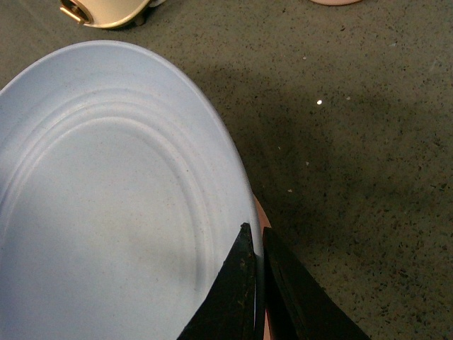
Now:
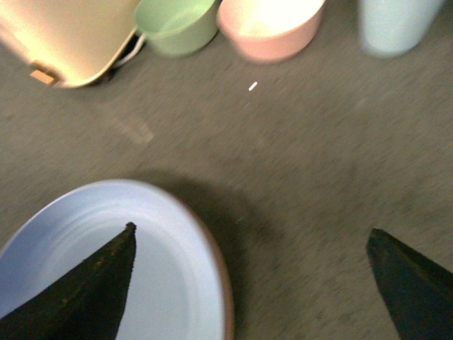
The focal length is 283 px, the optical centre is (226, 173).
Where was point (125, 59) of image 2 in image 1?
[160, 1]
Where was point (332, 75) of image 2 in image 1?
[416, 24]
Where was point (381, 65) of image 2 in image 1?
out of view
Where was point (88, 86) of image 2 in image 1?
[120, 28]
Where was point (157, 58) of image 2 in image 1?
[197, 1]
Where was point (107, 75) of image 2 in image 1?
[140, 17]
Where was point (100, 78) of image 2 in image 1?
[132, 20]
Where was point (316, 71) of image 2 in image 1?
[394, 19]
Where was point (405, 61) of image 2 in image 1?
out of view
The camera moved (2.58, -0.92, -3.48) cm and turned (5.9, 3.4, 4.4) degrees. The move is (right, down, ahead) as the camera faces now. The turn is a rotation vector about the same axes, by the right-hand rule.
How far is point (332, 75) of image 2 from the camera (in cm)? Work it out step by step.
Match in image 1: (416, 24)
Lens distortion: small
Corrected for the turn = (416, 24) rotated by (-5.9, -3.4, -4.4) degrees = (375, 52)
Disparity in x = 375 - 332 = 43 px
Pixels from centre = 375 - 226 = 149 px
Depth = (focal length · move right - pixels from centre · move ahead) / disparity = (283 · 2.58 - 149 · (-3.48)) / 43 = (730.14 - (-518.52)) / 43 = 1248.66 / 43 = 29.0 cm
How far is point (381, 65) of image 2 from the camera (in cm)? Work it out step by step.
Match in image 1: out of view, so can't triangulate
Estimated depth ≈ 27.6 cm
